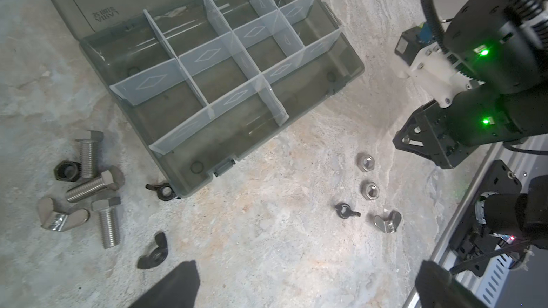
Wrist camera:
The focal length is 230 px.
Is the black hex nut at [65, 171] left or right of the robot hand? Tell me briefly. left
For alignment with the silver wing nut at [60, 215], is a left correction of the hand required? Write 1 for yes and 0 for no. 1
Should the end effector go left or right so it's aligned with the organizer box at [237, 129]? Tell me briefly. Easy: left.
How far must the jaws travel forward to reach the level of the organizer box at [237, 129] (centimetres)? Tell me briefly. 24.0 centimeters or so.
Depth reading at the silver wing nut at [60, 215] (centimetres)? Tell me briefly. Estimated at 24.6 centimeters.
